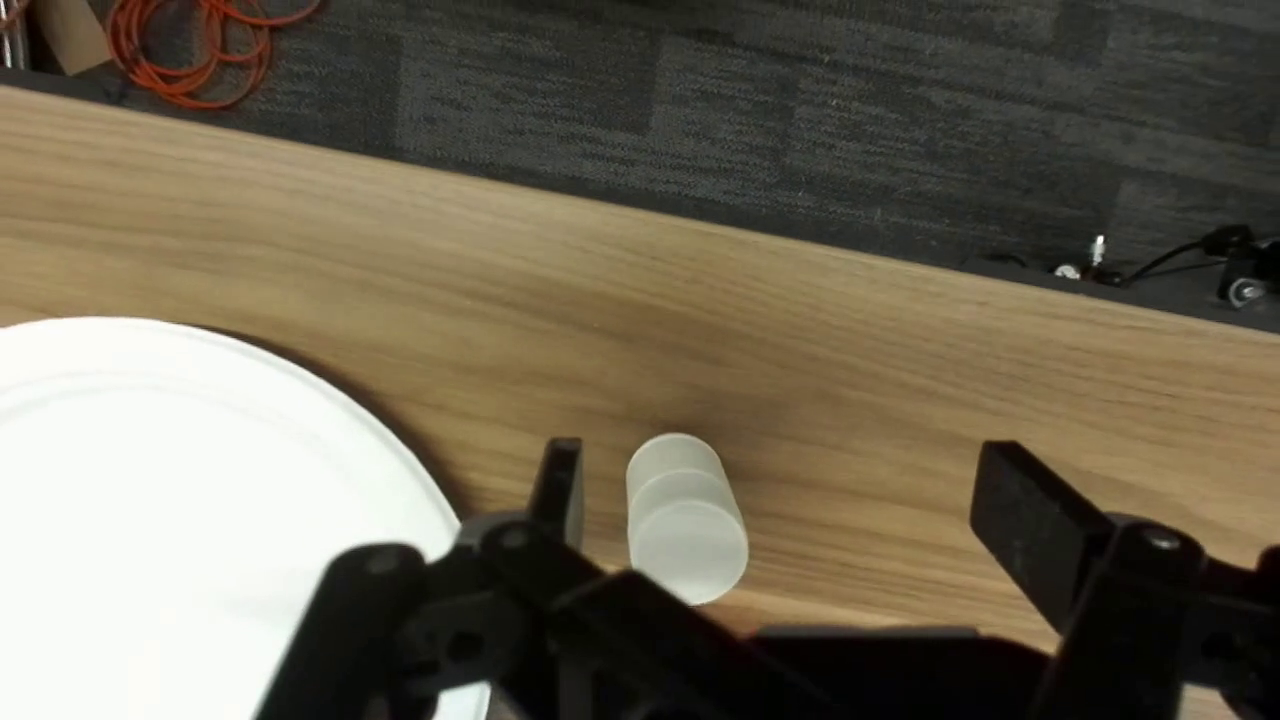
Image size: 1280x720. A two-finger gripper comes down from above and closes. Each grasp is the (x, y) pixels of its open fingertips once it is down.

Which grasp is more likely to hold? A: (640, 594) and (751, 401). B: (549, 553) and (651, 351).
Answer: A

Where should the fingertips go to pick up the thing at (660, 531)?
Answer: [[633, 562], [739, 428]]

